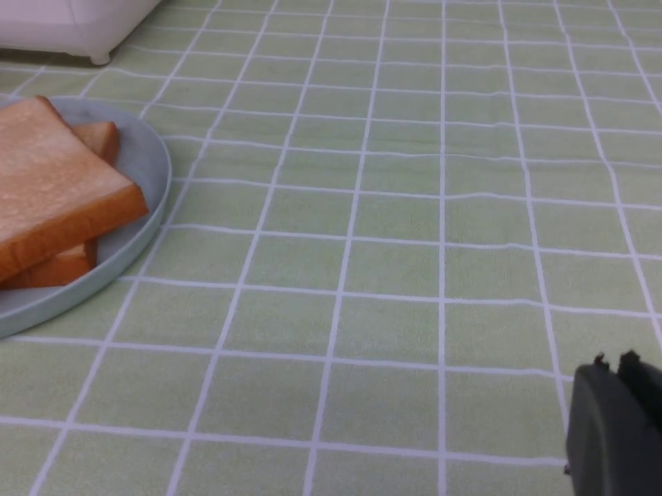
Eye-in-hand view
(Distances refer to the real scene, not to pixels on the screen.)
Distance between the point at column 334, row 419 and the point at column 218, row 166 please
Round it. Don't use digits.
Nineteen centimetres.

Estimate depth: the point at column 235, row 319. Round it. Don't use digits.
Twenty-eight centimetres.

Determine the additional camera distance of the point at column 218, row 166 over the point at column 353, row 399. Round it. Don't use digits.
Twelve centimetres.

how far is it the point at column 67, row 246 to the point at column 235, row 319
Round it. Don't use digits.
Eight centimetres.

